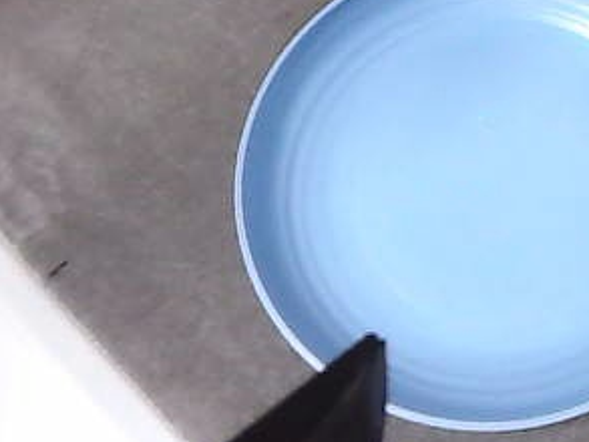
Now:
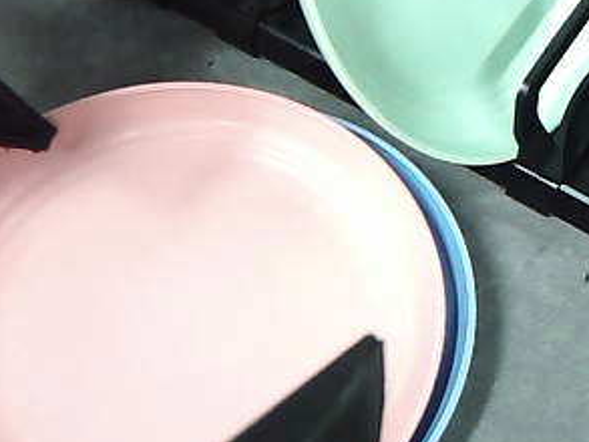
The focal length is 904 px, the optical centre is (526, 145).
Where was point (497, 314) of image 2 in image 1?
out of view
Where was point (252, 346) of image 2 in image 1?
[510, 200]
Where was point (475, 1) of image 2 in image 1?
out of view
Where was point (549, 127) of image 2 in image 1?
out of view
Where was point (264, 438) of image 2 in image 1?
on the gripper
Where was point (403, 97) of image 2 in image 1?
out of view
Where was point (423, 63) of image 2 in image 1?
out of view
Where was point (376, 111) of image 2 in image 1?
out of view
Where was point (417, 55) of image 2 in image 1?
out of view
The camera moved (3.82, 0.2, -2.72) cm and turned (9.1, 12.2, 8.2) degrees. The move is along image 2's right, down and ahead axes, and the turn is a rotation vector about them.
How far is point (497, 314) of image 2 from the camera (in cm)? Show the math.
Match in image 1: out of view, so can't triangulate
Depth by eye ≈ 40.1 cm
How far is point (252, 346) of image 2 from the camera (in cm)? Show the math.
Match in image 1: (510, 200)
Lens distortion: small
Corrected for the turn = (510, 200) rotated by (-9.1, -12.2, -8.2) degrees = (331, 366)
Parallax in x = 331 - 252 = 79 px
Pixels from centre = 331 - 526 = -195 px
Depth = (focal length * move right - pixels from centre * move ahead) / parallax = (904 * 3.82 - (-195) * (-2.72)) / 79 = (3453.28 - 530.4) / 79 = 2922.88 / 79 = 37.0 cm
